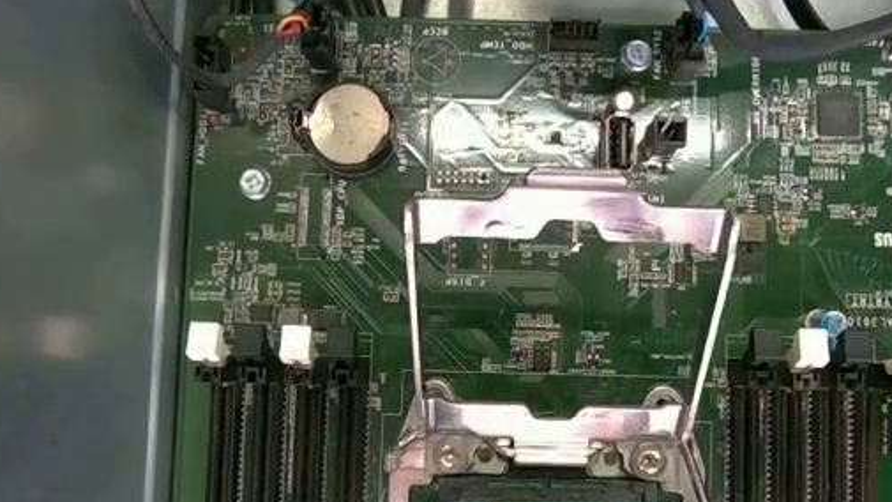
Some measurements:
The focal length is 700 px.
From the lens, the chip at column 838, row 105 is about 176 millimeters away.
The real-world width of the chip at column 838, row 105 is close to 11 millimeters.
